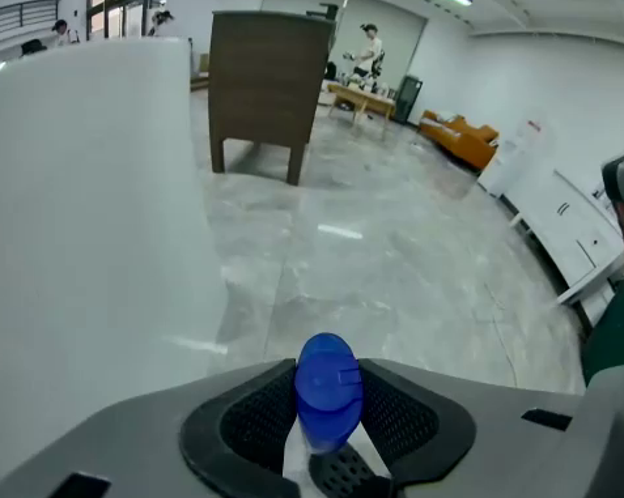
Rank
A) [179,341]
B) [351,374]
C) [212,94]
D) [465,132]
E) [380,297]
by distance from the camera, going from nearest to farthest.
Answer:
[351,374] < [179,341] < [380,297] < [212,94] < [465,132]

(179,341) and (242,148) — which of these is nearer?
(179,341)

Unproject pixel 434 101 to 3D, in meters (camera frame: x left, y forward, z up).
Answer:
(-2.717, 3.524, 3.443)

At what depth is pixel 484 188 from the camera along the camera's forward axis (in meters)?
2.199

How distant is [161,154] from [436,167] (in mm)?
2638

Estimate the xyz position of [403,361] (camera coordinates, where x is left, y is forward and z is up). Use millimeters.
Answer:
(-279, 514, -343)

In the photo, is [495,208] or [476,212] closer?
[476,212]

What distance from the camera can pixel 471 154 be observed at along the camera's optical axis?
240.9cm

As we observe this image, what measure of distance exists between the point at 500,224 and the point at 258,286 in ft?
7.439

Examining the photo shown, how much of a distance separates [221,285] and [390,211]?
3.110ft

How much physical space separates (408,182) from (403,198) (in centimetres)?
33.6

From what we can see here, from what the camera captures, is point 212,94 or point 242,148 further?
point 242,148

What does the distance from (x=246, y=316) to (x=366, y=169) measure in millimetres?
1345

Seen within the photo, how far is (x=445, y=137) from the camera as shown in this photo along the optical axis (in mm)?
2695

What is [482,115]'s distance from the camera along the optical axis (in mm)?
2545

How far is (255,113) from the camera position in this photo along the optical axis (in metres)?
0.791

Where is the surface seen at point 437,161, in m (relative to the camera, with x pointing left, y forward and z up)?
(-1.691, 2.334, 1.235)

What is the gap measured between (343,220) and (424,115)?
4.327 metres

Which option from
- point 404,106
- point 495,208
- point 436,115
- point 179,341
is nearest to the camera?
point 179,341

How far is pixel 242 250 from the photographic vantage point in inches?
27.47

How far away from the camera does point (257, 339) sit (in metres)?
0.503

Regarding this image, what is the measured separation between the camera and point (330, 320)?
22.71 inches

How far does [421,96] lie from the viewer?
11.690 feet
